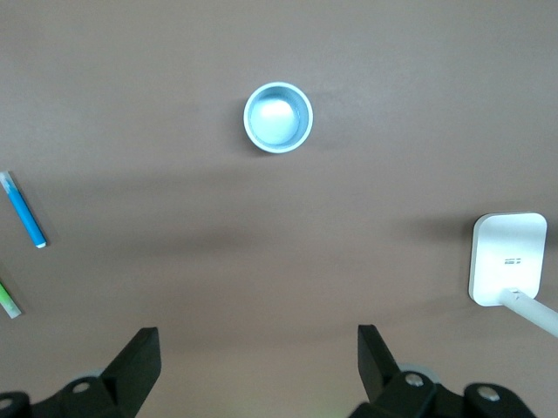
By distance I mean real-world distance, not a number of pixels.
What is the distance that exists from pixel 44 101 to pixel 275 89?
0.36m

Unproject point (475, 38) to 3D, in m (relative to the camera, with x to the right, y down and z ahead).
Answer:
(0.296, -0.261, 0.508)

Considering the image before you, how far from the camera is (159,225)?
0.56 m

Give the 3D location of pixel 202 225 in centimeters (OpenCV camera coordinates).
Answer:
(-13.1, 2.6, 56.3)

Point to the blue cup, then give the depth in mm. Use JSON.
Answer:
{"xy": [277, 117], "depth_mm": 521}

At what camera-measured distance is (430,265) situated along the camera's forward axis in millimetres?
592

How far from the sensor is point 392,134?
0.54 m

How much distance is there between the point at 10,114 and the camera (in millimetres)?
513

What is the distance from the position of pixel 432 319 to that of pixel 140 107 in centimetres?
61.9

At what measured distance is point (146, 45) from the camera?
0.50 metres

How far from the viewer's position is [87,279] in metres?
0.58

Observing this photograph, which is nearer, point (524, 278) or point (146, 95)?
point (146, 95)

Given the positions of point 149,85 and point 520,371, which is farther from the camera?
point 520,371

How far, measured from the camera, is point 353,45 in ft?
1.66

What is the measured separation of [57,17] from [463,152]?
2.137ft

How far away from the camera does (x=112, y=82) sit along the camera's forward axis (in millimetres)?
507

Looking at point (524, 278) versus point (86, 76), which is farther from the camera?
point (524, 278)

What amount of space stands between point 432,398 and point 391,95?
0.50 m
